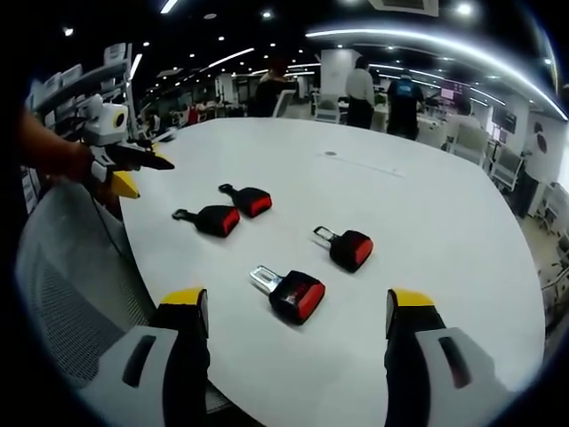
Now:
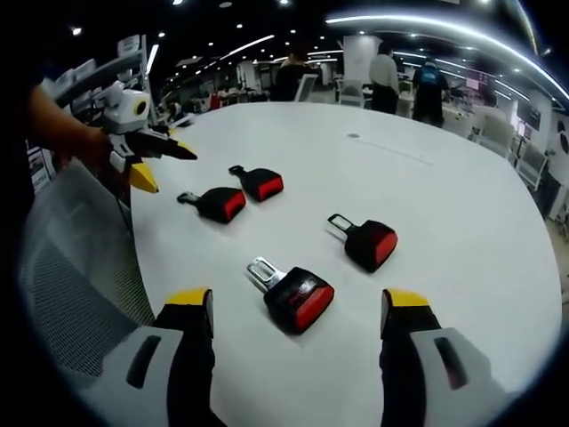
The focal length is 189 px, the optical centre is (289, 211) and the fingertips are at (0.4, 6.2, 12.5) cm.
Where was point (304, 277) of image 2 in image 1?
[301, 278]
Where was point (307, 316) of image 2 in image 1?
[306, 308]
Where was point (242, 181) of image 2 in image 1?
[233, 199]
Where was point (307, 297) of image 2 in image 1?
[305, 293]
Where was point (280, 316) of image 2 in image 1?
[283, 311]
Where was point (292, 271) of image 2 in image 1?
[290, 274]
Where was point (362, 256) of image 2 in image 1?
[344, 260]
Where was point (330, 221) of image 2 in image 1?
[315, 233]
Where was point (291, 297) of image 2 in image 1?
[292, 294]
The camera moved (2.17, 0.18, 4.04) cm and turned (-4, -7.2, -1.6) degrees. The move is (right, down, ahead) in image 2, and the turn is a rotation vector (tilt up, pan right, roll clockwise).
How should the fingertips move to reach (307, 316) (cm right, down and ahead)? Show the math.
Match in image 1: (306, 308)
Lens distortion: noticeable, but triangulation still works here
Corrected for the turn = (306, 308) rotated by (4, 7.2, 1.6) degrees = (327, 294)
Parallax in y = 294 - 316 = -22 px
Pixels from centre = 294 - 211 = 83 px
Depth = (focal length · move down - pixels from centre · move ahead) / parallax = (189 · 0.18 - 83 · 4.04) / (-22) = (34.02 - 335.32) / (-22) = -301.3 / (-22) = 13.7 cm
Right of the camera ≈ 1.4 cm
Down from the camera ≈ 8.6 cm
Offset = (right, down, depth) - fingertips = (1.4, 8.6, 13.7) - (0.4, 6.2, 12.5) = (1.0, 2.4, 1.2) cm
Would the fingertips close on that exact spot? no
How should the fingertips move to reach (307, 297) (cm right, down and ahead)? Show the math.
Match in image 1: (305, 293)
Lens distortion: small
Corrected for the turn = (305, 293) rotated by (4, 7.2, 1.6) degrees = (326, 280)
Parallax in x = 326 - 307 = 19 px
Pixels from centre = 326 - 289 = 37 px
Depth = (focal length · move right - pixels from centre · move ahead) / parallax = (189 · 2.17 - 37 · 4.04) / 19 = (410.13 - 149.48) / 19 = 260.65 / 19 = 13.7 cm
Right of the camera ≈ 1.4 cm
Down from the camera ≈ 6.8 cm
Offset = (right, down, depth) - fingertips = (1.4, 6.8, 13.7) - (0.4, 6.2, 12.5) = (1.0, 0.6, 1.2) cm
Would the fingertips close on that exact spot? maybe
